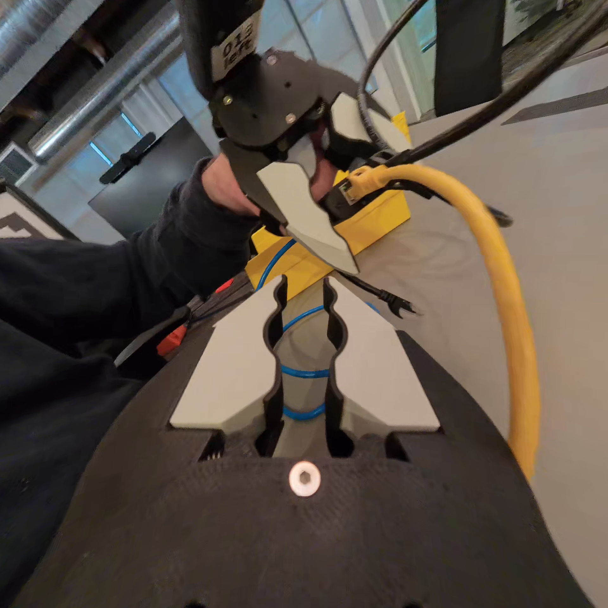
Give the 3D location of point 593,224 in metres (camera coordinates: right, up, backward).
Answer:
(0.247, 0.067, -0.218)

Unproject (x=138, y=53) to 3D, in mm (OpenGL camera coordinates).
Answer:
(-2106, 3195, -3247)

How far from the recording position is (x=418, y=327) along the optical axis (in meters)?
0.247

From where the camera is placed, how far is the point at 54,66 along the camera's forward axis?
3104mm

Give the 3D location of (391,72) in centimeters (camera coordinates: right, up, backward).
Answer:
(143.1, 380.6, -418.5)

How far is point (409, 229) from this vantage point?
0.398 meters

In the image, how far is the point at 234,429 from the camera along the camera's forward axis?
0.064 m

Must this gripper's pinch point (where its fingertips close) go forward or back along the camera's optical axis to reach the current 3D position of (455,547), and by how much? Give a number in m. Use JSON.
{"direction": "back", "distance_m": 0.111}

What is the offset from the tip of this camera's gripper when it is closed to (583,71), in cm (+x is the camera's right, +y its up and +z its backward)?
(48.5, 38.9, -29.0)

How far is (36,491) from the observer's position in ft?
0.646

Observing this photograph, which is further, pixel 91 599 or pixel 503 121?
pixel 503 121

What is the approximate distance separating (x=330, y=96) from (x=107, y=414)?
0.347 meters

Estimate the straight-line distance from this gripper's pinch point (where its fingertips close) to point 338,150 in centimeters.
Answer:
10.2

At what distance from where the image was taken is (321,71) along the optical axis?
0.172 metres

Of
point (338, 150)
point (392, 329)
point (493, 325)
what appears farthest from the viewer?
point (493, 325)

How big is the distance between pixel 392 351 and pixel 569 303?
189 millimetres

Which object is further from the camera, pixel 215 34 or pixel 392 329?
pixel 215 34

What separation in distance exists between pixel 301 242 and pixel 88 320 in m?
0.345

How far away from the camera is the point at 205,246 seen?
0.300 metres

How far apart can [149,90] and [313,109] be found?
17.530ft

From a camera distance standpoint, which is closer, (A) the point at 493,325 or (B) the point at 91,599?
(B) the point at 91,599

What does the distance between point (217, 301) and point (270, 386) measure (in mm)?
3332

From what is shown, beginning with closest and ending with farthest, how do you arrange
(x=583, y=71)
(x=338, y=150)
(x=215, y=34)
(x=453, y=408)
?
(x=453, y=408) < (x=215, y=34) < (x=338, y=150) < (x=583, y=71)

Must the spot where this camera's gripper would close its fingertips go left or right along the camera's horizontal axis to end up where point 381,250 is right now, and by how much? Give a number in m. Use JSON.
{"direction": "right", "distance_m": 0.122}

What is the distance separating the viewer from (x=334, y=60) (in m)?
4.135

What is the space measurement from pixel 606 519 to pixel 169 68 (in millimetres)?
5644

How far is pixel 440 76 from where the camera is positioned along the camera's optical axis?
3.685 ft
